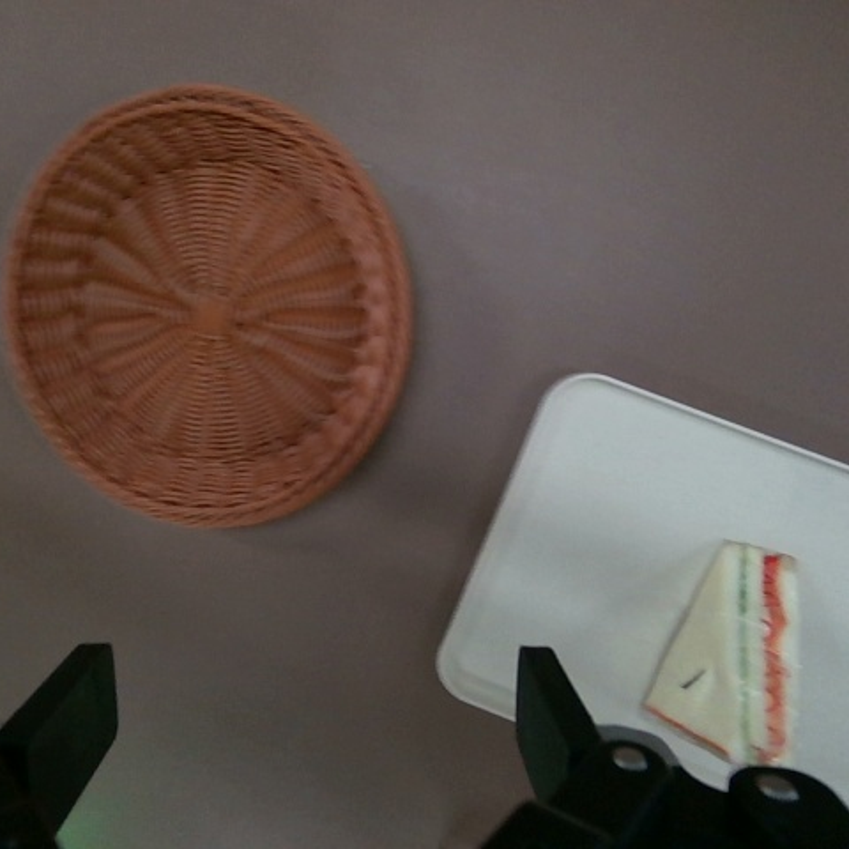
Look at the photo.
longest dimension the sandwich 154 mm
